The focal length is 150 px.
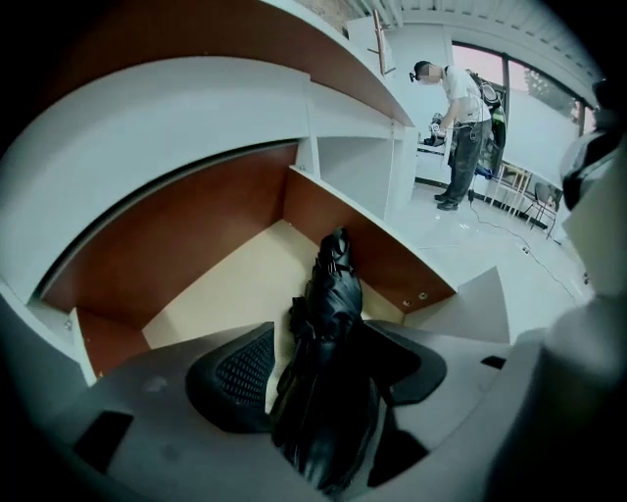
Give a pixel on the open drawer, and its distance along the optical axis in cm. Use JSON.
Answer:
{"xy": [231, 294], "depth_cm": 15.2}

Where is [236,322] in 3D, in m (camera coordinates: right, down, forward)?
(-0.085, 0.077, 0.138)

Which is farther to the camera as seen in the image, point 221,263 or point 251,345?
point 221,263

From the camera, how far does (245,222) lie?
6.76 inches

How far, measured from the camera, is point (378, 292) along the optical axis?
19.9 centimetres

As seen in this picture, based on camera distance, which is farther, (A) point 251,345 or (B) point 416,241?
(B) point 416,241

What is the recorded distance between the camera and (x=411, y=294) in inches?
6.63

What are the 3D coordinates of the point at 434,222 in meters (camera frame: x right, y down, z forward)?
(1.140, -0.273, 1.193)

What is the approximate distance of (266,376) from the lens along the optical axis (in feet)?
0.270

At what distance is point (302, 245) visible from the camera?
216 mm

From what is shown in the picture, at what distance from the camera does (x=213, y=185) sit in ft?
0.356

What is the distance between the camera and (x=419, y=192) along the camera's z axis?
1.708m

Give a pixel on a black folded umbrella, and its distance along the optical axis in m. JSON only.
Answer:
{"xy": [330, 314], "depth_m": 0.103}

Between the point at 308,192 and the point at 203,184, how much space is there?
0.386 feet

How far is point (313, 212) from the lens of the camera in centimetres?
19.3

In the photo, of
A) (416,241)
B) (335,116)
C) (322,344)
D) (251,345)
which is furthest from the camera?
(416,241)

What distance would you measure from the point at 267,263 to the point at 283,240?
0.043 metres

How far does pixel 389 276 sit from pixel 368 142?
1.845 feet

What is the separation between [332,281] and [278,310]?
0.271 ft
